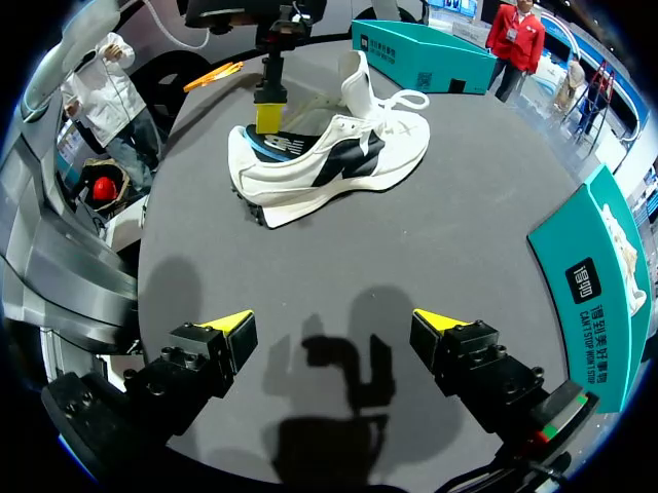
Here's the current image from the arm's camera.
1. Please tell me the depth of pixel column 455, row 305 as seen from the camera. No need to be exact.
It's about 21 cm away.
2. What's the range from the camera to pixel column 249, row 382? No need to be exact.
Its depth is about 19 cm.
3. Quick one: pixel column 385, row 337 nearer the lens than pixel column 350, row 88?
No.
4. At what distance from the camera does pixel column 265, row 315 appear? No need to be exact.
About 23 cm from the camera.
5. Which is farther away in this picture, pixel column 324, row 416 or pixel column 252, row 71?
Pixel column 252, row 71 is further.
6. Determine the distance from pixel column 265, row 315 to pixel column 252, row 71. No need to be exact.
~78 cm
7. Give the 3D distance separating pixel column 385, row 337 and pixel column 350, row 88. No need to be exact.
About 25 cm.
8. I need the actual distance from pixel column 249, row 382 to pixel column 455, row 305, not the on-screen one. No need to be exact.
Roughly 25 cm.
